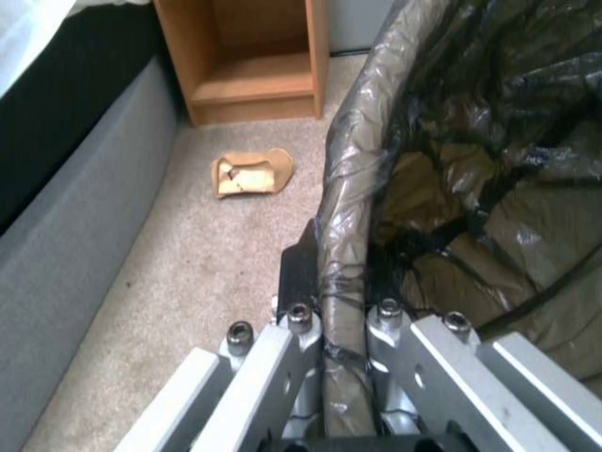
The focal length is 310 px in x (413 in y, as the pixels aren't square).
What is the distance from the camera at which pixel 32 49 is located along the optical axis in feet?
1.443

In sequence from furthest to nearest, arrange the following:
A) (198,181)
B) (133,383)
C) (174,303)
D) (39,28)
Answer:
(198,181) → (174,303) → (133,383) → (39,28)

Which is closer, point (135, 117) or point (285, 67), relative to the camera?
point (135, 117)

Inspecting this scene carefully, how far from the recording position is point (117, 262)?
66.6 cm

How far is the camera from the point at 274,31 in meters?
1.115

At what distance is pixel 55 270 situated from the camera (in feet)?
1.737

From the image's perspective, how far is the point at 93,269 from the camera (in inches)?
23.87

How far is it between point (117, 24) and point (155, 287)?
442mm

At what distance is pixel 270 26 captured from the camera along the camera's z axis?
3.627ft

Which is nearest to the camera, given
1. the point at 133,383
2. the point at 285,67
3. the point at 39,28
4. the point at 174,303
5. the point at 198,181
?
the point at 39,28

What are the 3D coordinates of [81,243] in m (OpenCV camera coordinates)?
(-0.412, 0.017, 0.579)

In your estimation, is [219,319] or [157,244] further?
[157,244]

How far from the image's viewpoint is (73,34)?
1.867 ft

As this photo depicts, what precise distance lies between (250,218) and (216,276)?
136mm

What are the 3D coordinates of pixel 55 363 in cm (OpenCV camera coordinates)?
(-42.5, 17.1, 53.5)

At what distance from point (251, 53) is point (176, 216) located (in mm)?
571

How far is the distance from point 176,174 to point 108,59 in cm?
25.4

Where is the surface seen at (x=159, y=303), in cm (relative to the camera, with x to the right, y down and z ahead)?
(-28.0, 10.7, 61.3)

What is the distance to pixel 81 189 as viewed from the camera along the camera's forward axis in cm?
57.8

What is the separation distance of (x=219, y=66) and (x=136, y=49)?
345 mm

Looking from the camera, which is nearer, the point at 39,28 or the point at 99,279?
the point at 39,28

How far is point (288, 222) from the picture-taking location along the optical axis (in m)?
0.694

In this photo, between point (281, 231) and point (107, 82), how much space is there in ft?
1.445
